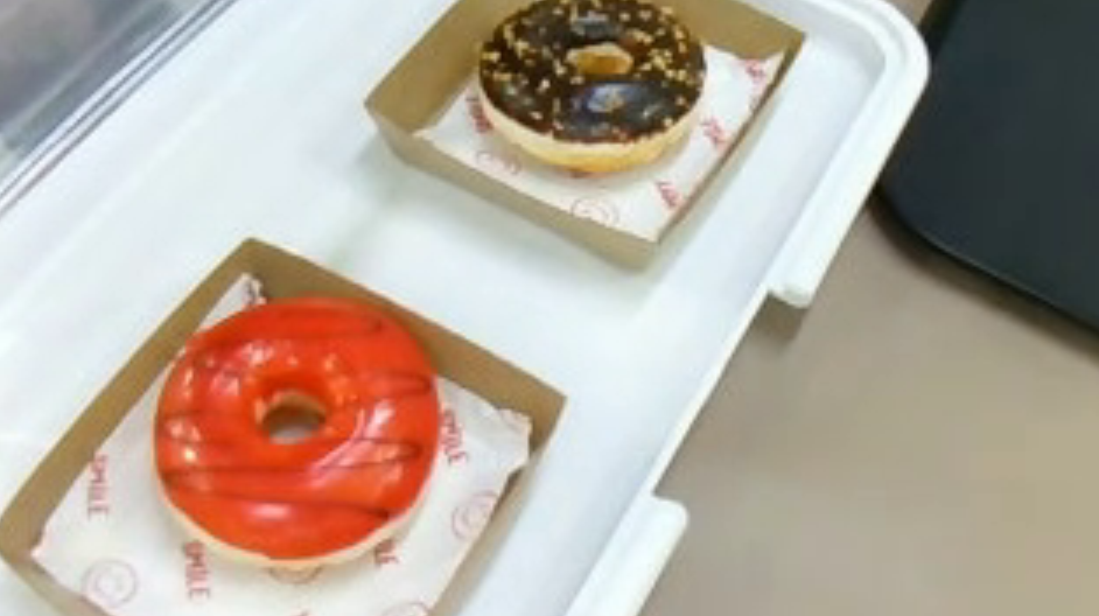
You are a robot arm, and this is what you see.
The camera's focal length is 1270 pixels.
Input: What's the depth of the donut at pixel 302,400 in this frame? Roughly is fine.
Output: 0.40 m
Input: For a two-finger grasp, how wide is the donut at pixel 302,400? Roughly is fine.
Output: 0.09 m
